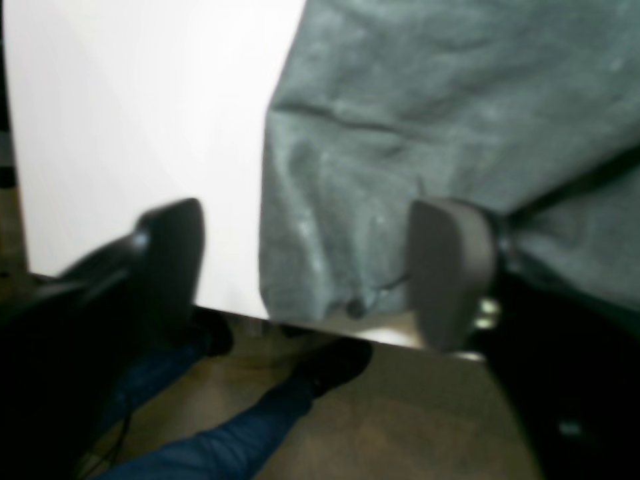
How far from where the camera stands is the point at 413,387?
96.8cm

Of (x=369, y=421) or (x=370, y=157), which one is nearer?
(x=370, y=157)

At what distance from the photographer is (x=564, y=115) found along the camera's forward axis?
119mm

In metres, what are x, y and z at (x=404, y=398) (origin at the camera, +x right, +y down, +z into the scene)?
(0.228, 0.429, 0.981)

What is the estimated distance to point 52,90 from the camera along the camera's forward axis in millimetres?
212

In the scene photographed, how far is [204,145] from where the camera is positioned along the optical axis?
0.581ft

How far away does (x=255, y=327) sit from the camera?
1133 mm

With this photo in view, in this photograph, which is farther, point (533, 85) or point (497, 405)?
point (497, 405)

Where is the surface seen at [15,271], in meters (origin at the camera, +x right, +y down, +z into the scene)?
(-1.037, 0.106, 1.193)

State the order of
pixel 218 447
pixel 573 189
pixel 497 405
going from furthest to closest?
1. pixel 497 405
2. pixel 218 447
3. pixel 573 189

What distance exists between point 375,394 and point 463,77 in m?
1.02

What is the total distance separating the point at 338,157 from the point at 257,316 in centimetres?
9.5

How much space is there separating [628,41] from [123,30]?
8.48 inches

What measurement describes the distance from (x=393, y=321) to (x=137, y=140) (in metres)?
0.16

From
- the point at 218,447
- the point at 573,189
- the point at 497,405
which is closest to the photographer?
the point at 573,189

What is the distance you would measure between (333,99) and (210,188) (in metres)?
0.08

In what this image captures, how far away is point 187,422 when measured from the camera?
4.194ft

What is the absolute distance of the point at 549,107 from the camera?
0.12 metres

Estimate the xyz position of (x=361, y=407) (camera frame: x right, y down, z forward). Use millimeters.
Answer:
(117, 478, 1032)

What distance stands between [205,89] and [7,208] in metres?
1.47

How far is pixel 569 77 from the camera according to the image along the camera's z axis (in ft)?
0.39

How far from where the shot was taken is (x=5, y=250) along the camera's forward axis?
1.20m
